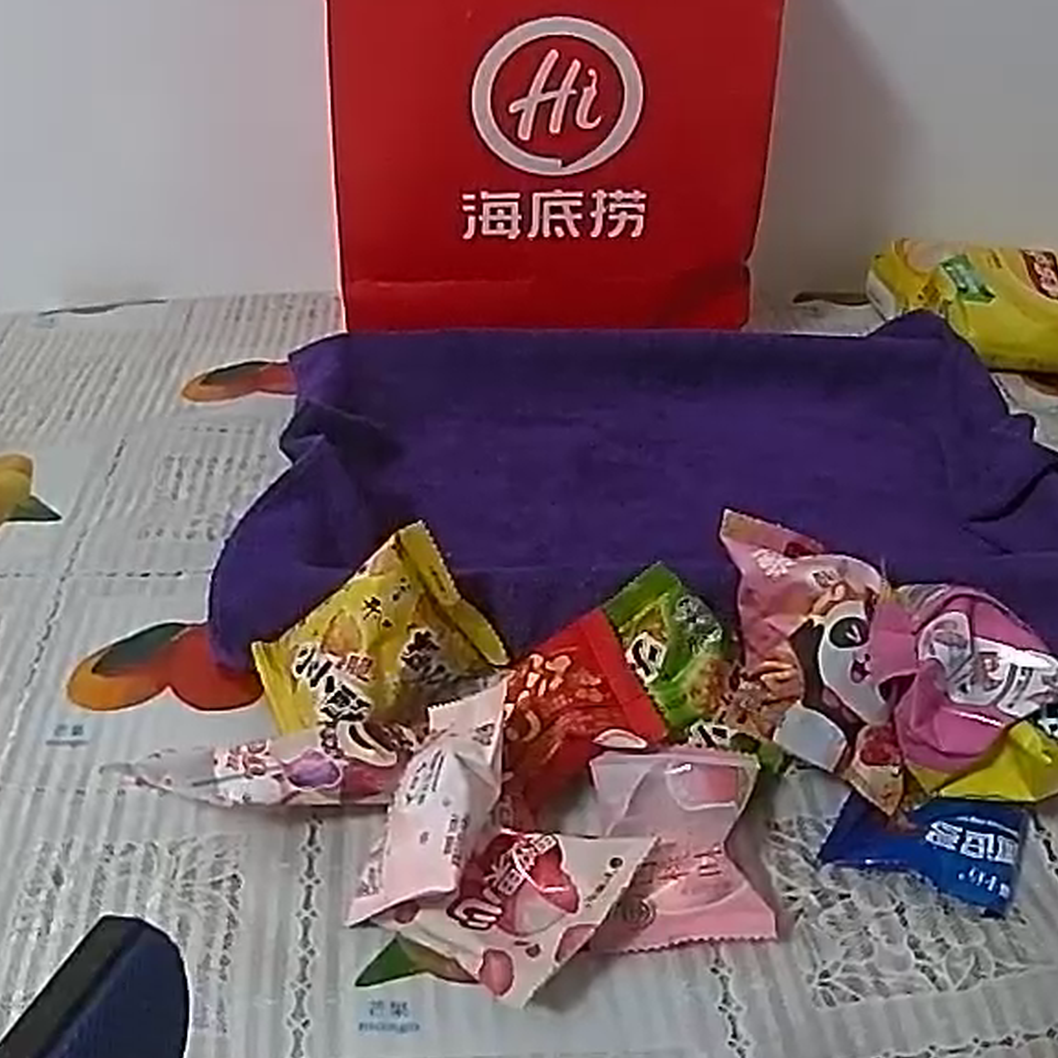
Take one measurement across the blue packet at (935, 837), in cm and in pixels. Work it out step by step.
Physical size ~ 6.0 cm
Edges: (842, 808), (1019, 863)
Size in the image = sqrt((1019 - 842)**2 + (863 - 808)**2) = 185 px
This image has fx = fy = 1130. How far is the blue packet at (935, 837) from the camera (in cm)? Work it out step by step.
Depth = focal length * physical size / size in the image = 1130 * 6.0 / 185 = 36.6 cm
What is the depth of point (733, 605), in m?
0.382
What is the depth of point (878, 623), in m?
0.345
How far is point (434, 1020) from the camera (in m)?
0.292
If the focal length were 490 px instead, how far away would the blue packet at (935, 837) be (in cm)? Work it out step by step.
Depth = focal length * physical size / size in the image = 490 * 6.0 / 185 = 15.9 cm
